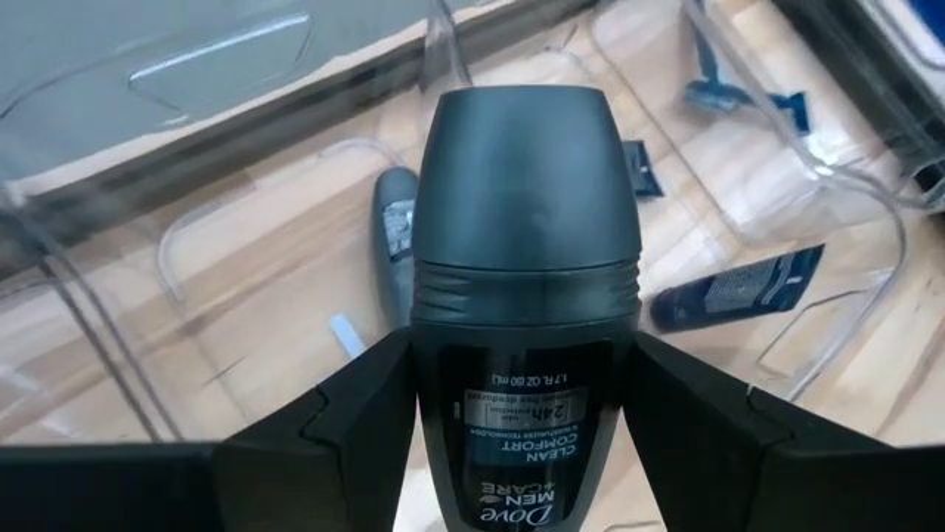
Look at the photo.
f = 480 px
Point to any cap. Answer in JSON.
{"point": [527, 163]}
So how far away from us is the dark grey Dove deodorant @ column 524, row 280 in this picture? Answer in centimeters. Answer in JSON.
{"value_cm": 8.0}
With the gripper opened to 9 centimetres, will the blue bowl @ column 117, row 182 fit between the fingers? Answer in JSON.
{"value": null}
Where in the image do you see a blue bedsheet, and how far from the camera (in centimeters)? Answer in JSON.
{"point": null, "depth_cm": null}
